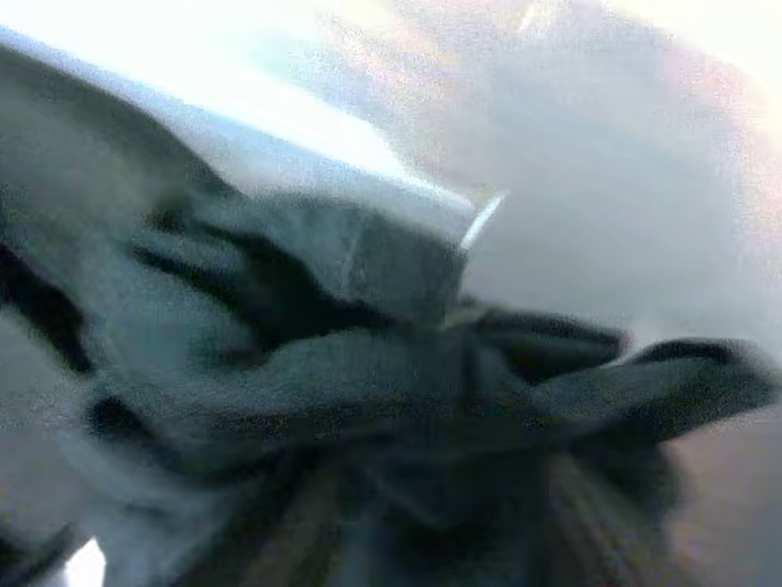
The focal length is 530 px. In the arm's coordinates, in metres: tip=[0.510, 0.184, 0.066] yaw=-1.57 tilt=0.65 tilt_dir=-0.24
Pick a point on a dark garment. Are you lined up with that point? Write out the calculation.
Dark garment: pixel (207, 300)
Where the gripper would land if it went straight down: (397, 446)
Error right in the picture ~ -0.039 m
Error up in the picture ~ 0.030 m
Picture right, in the arm's axes = (cos(yaw), sin(yaw)) = (cos(-1.57), sin(-1.57)) = (0.001, -1.000)
Picture up, in the arm's axes = (-sin(yaw), cos(yaw)) = (1.000, 0.001)
Move = error right * picture right + error up * picture up = -0.039 * (0.001, -1.000) + 0.030 * (1.000, 0.001) = (0.030, 0.039) m
New position = tip + move = (0.510, 0.184) + (0.030, 0.039) = (0.540, 0.223) m
Distance to move = sqrt(0.030**2 + 0.039**2) = 0.049 m
Lined up (within 0.02 m)? 0.049 >= 0.02, so no
